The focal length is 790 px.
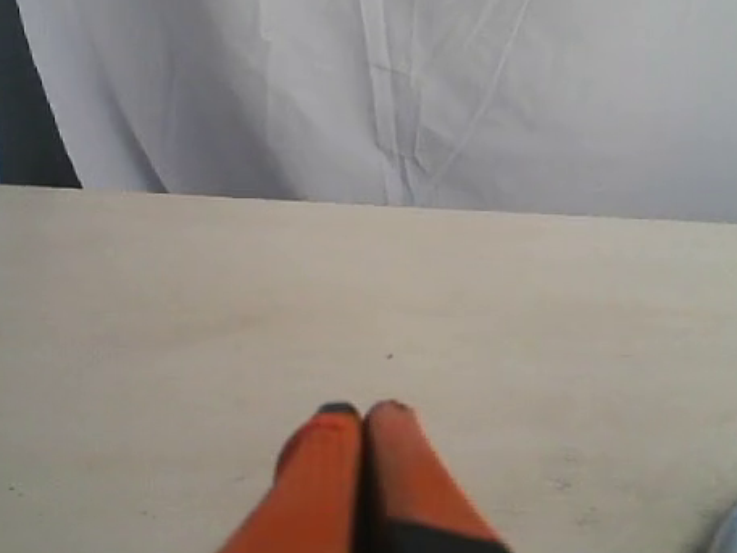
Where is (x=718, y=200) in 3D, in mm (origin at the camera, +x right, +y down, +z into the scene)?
(359, -78, 823)

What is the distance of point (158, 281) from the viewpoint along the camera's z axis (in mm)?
550

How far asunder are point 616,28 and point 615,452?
0.45 metres

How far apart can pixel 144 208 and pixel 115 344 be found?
0.617ft

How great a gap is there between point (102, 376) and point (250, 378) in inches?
3.29

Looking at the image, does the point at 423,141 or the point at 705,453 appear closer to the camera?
the point at 705,453

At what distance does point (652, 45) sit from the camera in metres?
0.74

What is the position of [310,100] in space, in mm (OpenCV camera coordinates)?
(-56, -170, 761)

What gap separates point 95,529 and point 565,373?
0.28 m

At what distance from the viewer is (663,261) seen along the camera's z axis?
2.069 ft

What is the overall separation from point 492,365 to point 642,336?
0.12 meters

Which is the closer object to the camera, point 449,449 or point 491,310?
point 449,449

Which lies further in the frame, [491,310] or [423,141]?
[423,141]

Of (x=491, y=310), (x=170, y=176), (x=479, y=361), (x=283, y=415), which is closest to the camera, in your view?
(x=283, y=415)

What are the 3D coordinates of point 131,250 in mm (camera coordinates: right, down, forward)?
(-174, -19, 582)

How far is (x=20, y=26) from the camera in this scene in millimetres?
729

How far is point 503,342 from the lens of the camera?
516mm

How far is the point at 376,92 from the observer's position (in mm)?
762

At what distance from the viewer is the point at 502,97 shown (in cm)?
76.7

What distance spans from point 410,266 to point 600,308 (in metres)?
0.14

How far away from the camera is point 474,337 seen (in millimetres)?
519

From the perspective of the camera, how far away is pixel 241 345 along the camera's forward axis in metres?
0.49

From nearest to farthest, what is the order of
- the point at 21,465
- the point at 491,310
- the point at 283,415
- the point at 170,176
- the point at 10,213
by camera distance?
the point at 21,465 < the point at 283,415 < the point at 491,310 < the point at 10,213 < the point at 170,176
